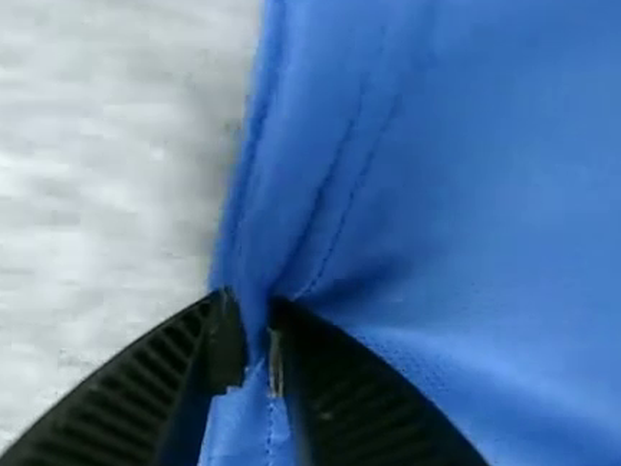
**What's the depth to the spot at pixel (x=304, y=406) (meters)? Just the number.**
0.099

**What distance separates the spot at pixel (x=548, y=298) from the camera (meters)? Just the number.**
0.139

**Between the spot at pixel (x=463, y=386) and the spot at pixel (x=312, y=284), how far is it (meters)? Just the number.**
0.043

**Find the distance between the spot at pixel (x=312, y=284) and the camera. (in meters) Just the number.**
0.132

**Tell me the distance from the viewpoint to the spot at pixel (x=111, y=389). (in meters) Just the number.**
0.099

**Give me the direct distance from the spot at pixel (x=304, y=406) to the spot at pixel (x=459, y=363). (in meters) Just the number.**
0.056

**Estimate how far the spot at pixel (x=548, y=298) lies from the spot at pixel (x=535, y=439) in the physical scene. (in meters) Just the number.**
0.037

